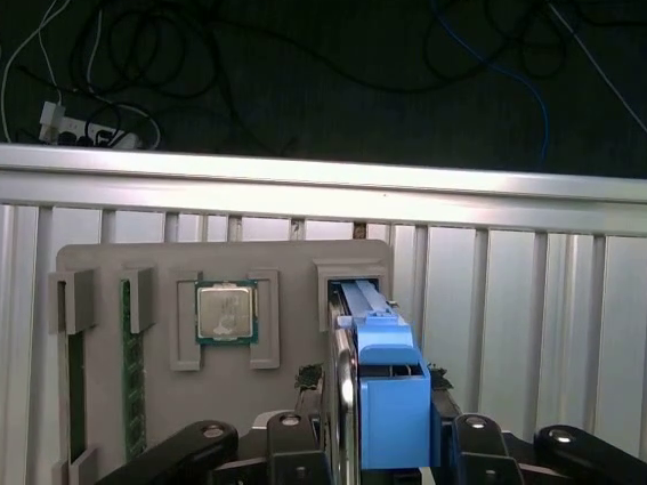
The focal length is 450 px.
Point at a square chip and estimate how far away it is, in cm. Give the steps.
Location: (225, 302)
Edges: (196, 312), (256, 312)
Size in pixels = 256 − 196 = 60 px
Actual size ≈ 3.5 cm
Distance from the camera = focal length × actual size / size in pixels = 450 × 3.5 / 60 = 26.2 cm
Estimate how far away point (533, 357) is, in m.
0.294
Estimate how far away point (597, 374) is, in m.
0.296
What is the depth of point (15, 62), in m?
1.094
